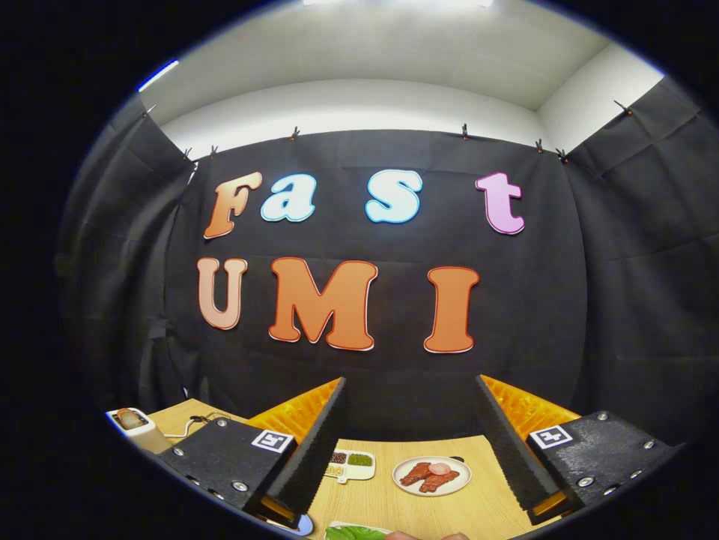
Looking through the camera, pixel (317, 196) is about 81.3 centimeters away.
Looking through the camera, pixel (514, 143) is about 75.5 centimeters away.
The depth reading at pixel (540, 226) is 66.1 centimeters.
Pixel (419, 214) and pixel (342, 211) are 24.8 centimeters apart.
